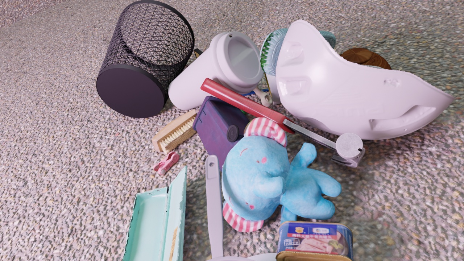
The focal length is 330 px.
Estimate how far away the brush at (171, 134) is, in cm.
72.4
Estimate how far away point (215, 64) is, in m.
0.667
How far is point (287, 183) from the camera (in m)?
0.437
